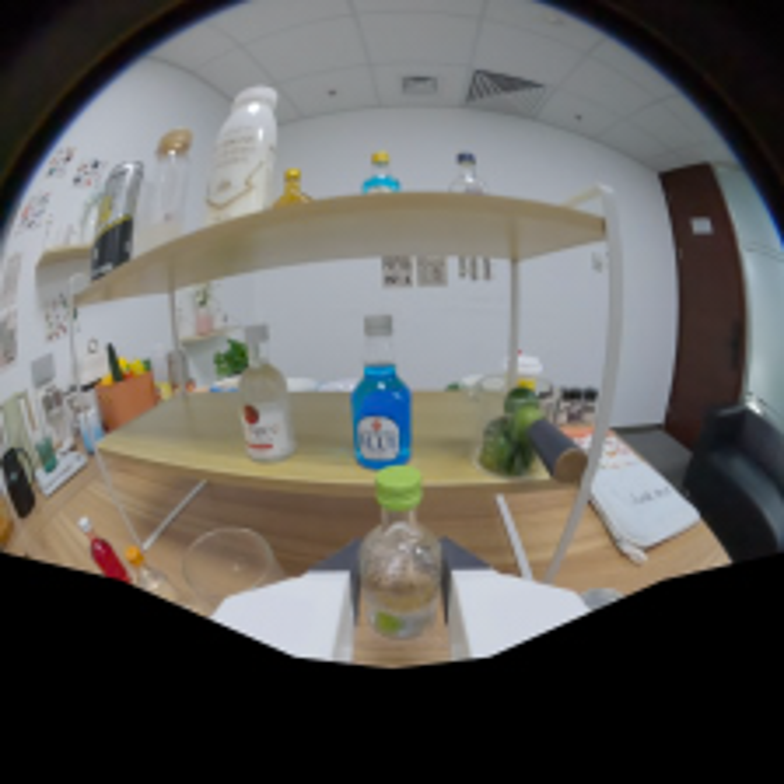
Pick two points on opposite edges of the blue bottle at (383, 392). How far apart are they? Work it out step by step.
Physical span: about 3.3 cm
Edge pixels: (355, 392), (407, 392)
Span in the image = 407 - 355 = 52 px
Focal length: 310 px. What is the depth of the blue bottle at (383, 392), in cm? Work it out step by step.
Distance from the camera = focal length * physical span / span in the image = 310 * 3.3 / 52 = 19.7 cm
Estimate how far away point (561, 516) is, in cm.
34.6
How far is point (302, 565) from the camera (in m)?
0.293
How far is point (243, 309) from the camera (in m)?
1.803
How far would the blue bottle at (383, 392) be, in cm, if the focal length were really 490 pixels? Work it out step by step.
Distance from the camera = focal length * physical span / span in the image = 490 * 3.3 / 52 = 31.1 cm
